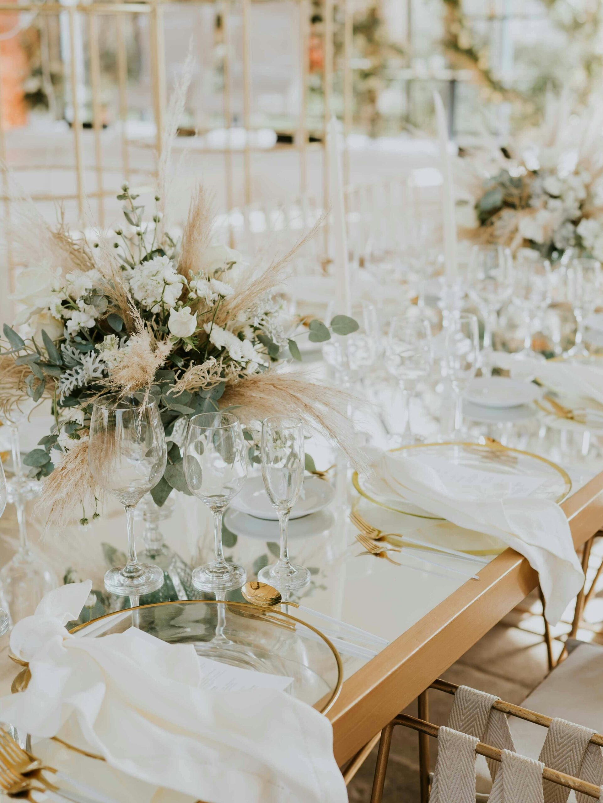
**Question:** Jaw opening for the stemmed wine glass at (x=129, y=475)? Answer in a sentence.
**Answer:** I'd estimate 8 cm.

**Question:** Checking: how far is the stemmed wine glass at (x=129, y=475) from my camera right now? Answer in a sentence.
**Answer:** It's roughly 159 cm from the lens.

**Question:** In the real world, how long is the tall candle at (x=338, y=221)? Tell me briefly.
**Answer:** Around 31 cm, longest side.

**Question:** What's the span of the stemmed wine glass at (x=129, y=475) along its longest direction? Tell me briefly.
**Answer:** Around 25 cm, longest side.

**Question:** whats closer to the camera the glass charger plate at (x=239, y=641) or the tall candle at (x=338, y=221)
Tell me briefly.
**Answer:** The glass charger plate.

